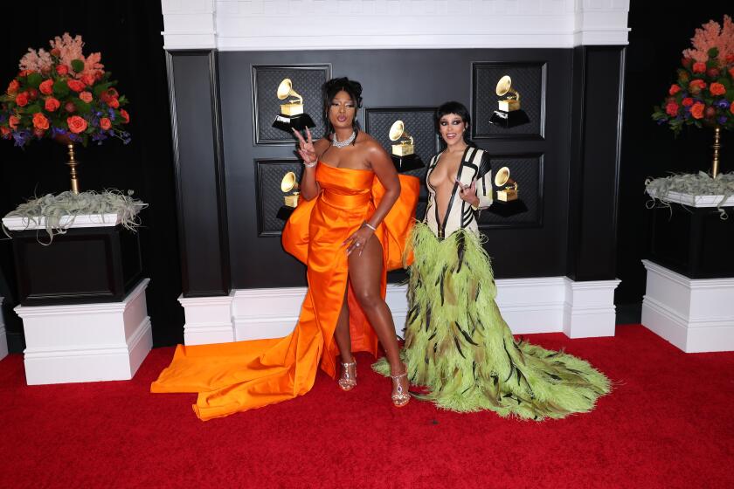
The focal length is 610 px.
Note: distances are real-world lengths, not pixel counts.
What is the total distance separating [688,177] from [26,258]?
13.5ft

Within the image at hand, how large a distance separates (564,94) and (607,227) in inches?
36.7

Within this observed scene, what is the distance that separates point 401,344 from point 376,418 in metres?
0.97

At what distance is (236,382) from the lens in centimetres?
338

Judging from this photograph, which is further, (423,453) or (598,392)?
(598,392)

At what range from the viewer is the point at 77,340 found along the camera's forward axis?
3.58 m

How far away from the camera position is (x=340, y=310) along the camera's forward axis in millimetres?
3371

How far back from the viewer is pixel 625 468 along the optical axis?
2568mm

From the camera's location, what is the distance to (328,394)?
3338mm

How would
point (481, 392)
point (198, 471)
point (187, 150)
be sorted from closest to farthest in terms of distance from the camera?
point (198, 471)
point (481, 392)
point (187, 150)

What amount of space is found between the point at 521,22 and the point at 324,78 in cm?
132

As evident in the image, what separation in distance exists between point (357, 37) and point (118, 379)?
8.37 feet

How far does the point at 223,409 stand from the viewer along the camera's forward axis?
3127 mm

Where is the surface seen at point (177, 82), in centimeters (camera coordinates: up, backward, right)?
(98, -365, -114)

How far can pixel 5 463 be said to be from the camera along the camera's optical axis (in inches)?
107

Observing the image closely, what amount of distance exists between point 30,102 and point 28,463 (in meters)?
1.95

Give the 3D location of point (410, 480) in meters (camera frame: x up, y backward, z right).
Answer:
(-0.98, -2.53, 0.18)

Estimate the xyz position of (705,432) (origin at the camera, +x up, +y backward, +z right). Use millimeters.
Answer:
(-876, -2822, 1575)

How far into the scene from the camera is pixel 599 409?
307 cm

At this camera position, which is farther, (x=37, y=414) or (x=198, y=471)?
(x=37, y=414)

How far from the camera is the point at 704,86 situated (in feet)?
12.2

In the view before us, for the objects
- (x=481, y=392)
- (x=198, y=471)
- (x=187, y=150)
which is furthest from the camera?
(x=187, y=150)

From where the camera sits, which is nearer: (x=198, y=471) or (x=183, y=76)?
(x=198, y=471)
